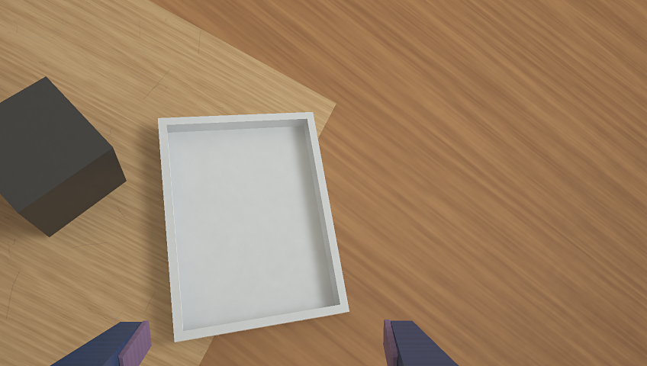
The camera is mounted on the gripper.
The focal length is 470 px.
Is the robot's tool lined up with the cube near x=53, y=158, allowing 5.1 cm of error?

no

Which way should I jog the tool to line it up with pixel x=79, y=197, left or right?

left

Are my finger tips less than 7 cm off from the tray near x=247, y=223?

no

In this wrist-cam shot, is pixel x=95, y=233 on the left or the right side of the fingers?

left

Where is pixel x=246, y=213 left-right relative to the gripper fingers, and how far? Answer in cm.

2.6 left

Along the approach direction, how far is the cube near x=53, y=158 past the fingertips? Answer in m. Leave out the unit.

0.071

